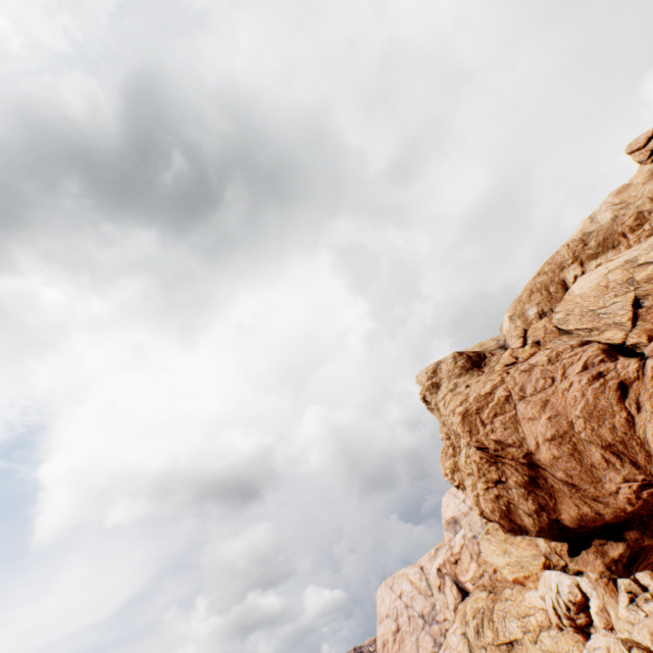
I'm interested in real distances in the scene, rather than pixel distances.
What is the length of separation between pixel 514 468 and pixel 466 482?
6.31 metres

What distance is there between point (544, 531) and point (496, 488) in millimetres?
4089

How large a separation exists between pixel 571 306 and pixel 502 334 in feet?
38.2

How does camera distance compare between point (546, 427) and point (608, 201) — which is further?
point (608, 201)

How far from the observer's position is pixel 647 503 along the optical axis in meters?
20.0

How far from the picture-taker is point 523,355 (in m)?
32.1

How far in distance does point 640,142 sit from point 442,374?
102 ft

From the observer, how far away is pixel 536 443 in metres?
24.2

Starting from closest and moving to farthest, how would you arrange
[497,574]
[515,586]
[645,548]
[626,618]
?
[645,548]
[626,618]
[515,586]
[497,574]

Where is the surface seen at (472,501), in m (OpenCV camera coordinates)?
(13.23, 15.81, 29.50)

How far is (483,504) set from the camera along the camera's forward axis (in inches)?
1115

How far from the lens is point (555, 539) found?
86.9 feet

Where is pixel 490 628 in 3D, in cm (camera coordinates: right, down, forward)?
(3342, 6152, 6662)

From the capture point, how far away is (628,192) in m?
33.8

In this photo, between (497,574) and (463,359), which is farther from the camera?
(497,574)

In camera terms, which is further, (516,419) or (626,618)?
(626,618)

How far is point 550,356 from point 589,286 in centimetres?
944

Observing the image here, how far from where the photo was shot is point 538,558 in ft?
206

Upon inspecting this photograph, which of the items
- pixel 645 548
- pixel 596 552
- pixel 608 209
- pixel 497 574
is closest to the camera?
pixel 645 548

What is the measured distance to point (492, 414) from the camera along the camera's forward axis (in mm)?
27266

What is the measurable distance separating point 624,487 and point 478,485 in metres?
10.6

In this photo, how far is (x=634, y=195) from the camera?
33.0m

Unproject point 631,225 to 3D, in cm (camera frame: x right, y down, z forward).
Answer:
(2829, -934, 3033)
